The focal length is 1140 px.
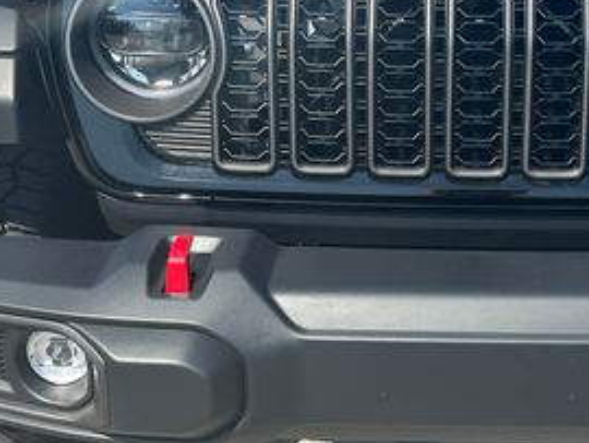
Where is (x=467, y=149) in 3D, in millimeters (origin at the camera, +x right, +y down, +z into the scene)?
(284, -118, 1861)

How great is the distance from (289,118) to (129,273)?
35 centimetres

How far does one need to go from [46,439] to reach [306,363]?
2.70ft

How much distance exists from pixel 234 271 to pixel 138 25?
18.0 inches

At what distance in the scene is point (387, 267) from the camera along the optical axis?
5.85ft

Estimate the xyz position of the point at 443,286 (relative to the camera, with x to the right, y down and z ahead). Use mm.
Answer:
(228, 100, 1746)

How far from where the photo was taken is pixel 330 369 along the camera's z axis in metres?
1.75

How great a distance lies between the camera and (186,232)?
6.09 ft

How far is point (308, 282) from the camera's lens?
177cm

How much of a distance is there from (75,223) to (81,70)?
44cm

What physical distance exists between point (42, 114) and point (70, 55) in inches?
5.9

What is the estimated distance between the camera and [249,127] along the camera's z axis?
1.91m

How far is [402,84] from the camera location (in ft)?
6.03

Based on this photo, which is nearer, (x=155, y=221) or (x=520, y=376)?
(x=520, y=376)

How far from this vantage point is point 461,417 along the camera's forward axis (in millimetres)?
1761

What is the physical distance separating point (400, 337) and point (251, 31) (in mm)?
550

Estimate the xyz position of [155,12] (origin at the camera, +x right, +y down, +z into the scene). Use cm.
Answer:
(-23, -34, 190)

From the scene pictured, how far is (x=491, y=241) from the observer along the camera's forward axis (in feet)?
6.33

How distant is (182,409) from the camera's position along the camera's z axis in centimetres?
181
